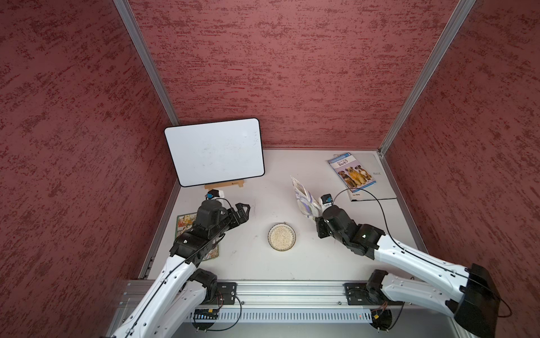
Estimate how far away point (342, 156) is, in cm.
117.2
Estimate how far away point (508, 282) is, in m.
0.59
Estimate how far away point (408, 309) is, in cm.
73.4
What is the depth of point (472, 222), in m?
0.70
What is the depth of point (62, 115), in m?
0.53
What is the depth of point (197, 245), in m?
0.52
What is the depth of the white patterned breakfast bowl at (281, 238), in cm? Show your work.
Edges: (269, 245), (293, 230)
Physical size ≈ 11.7 cm
Apparent size = sqrt((293 - 269)^2 + (245 - 230)^2) = 28 px
Focal length ≈ 200 px
Depth = focal length * physical size / apparent size = 200 * 11.7 / 28 = 83.6 cm
